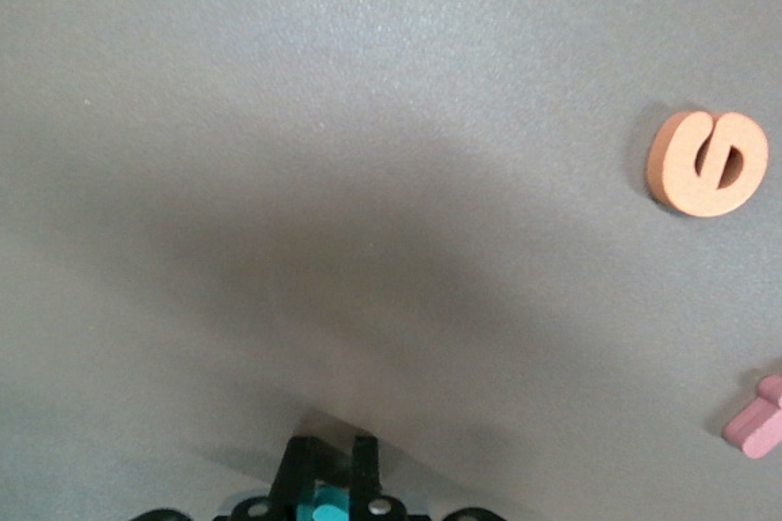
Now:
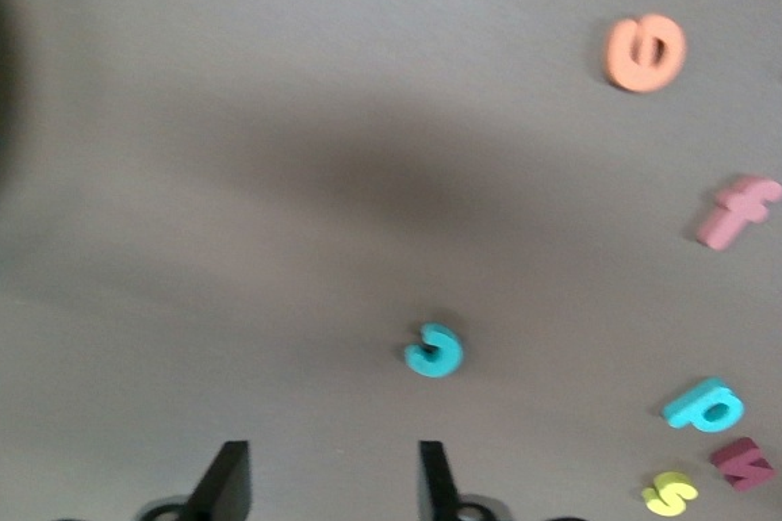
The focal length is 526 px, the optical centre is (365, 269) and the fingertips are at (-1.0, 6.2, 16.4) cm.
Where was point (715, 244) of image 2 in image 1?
[748, 448]
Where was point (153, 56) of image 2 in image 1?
out of view
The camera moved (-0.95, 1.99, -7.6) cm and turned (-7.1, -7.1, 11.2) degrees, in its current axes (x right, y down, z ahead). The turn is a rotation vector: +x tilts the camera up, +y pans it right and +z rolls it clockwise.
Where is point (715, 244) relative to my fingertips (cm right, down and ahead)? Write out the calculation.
Match in image 1: (748, 448)
Lens distortion: small
Without the rotation = (748, 448) rotated by (7.1, 7.1, -11.2) degrees = (870, 304)
Shift in x = 870 - 715 = 155 px
Pixels from centre = 870 - 365 = 505 px
Depth = (focal length * move right - pixels from centre * move ahead) / shift = (526 * (-0.95) - 505 * (-7.6)) / 155 = (-499.7 - (-3838)) / 155 = 3338.3 / 155 = 21.5 cm
Right of the camera ≈ 14.5 cm
Down from the camera ≈ -1.1 cm
From the fingertips = (right, down, depth) - fingertips = (14.5, -1.1, 21.5) - (-1.0, 6.2, 16.4) = (15.5, -7.3, 5.1) cm
Between the fingers? no
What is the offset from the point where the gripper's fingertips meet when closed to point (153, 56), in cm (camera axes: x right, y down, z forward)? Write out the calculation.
Match in image 1: out of view, so can't triangulate
Depth by eye ≈ 19.8 cm
Right of the camera = (x - centre x) * depth / focal length = (153 - 365) * 19.8 / 526 = -8.0 cm
Down from the camera = (y - centre y) * depth / focal length = (56 - 269) * 19.8 / 526 = -8.0 cm
From the fingertips = (right, down, depth) - fingertips = (-8.0, -8.0, 19.8) - (-1.0, 6.2, 16.4) = (-7.0, -14.2, 3.4) cm
Between the fingers? no
